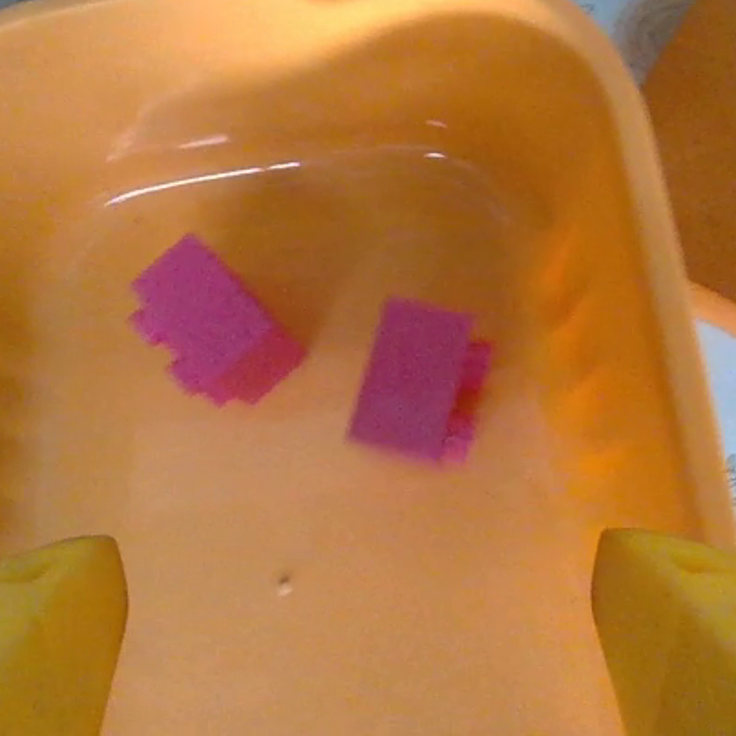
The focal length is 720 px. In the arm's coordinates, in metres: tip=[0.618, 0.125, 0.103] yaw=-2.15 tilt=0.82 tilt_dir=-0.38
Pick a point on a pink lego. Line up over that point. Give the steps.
Pink lego: at (232, 351)
Where the gripper would land: (423, 567)
Error right in the image: about -0.035 m
Error up in the image: about 0.044 m
Image right, in the arm's axes = (cos(yaw), sin(yaw)) = (cos(-2.15), sin(-2.15)) = (-0.547, -0.837)
Image up, in the arm's axes = (-sin(yaw), cos(yaw)) = (0.837, -0.547)
Move = error right * image right + error up * image up = -0.035 * (-0.547, -0.837) + 0.044 * (0.837, -0.547) = (0.056, 0.005) m
Goal = tip + move = (0.618, 0.125) + (0.056, 0.005) = (0.674, 0.130) m
Distance to move = sqrt(0.056^2 + 0.005^2) = 0.056 m
Lined up to begin with (within 0.02 m)? 0.056 >= 0.02, so no
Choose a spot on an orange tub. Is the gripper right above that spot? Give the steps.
Orange tub: at (378, 119)
Where the gripper would land: (423, 567)
Error right in the image: about -0.003 m
Error up in the image: about 0.107 m
Image right, in the arm's axes = (cos(yaw), sin(yaw)) = (cos(-2.15), sin(-2.15)) = (-0.547, -0.837)
Image up, in the arm's axes = (-sin(yaw), cos(yaw)) = (0.837, -0.547)
Move = error right * image right + error up * image up = -0.003 * (-0.547, -0.837) + 0.107 * (0.837, -0.547) = (0.091, -0.056) m
Goal = tip + move = (0.618, 0.125) + (0.091, -0.056) = (0.709, 0.069) m
Distance to move = sqrt(0.091^2 + (-0.056)^2) = 0.107 m
Lined up (within 0.02 m)? 0.107 >= 0.02, so no
